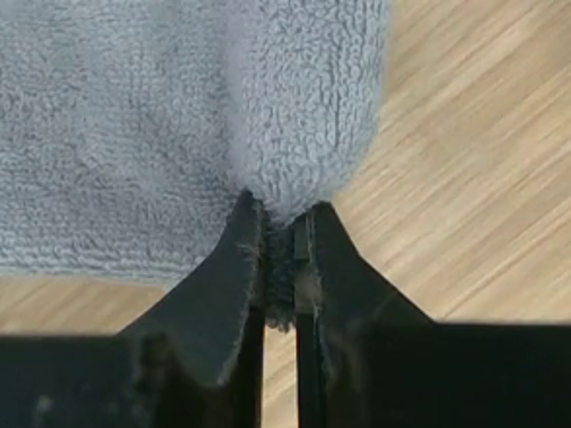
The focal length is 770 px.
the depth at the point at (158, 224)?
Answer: I'd say 16.7 centimetres.
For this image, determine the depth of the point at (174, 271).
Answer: About 17.2 centimetres.
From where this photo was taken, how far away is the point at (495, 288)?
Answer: I'd estimate 19.9 centimetres.
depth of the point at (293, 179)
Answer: I'd say 14.1 centimetres.
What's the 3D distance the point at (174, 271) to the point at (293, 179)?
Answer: Close to 4.5 centimetres.
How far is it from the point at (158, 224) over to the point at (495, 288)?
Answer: My estimate is 8.9 centimetres.
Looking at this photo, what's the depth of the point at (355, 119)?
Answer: It's roughly 14.1 centimetres from the lens.
